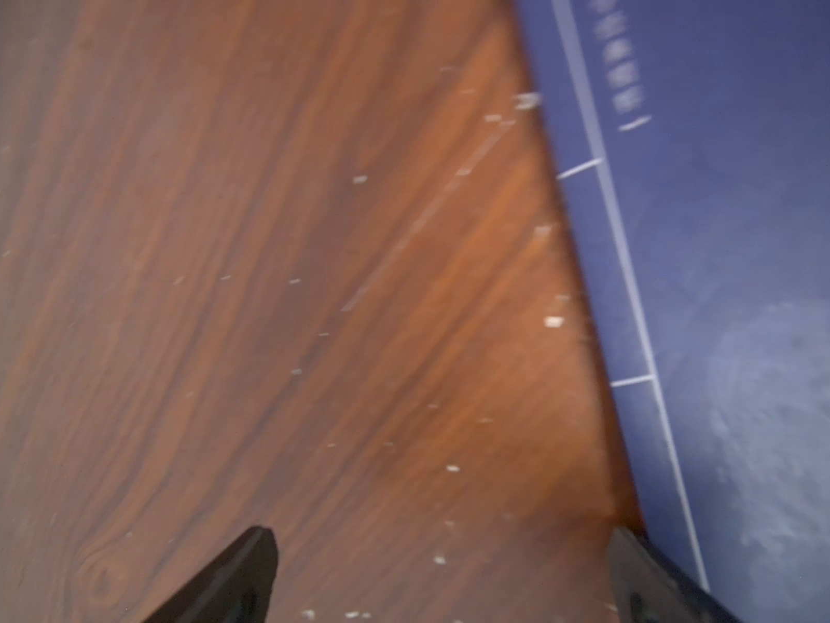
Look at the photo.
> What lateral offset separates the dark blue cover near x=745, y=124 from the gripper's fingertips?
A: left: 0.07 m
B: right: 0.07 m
B
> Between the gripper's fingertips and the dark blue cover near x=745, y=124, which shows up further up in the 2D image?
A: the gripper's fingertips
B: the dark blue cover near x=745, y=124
B
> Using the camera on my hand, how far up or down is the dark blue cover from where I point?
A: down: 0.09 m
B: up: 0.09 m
B
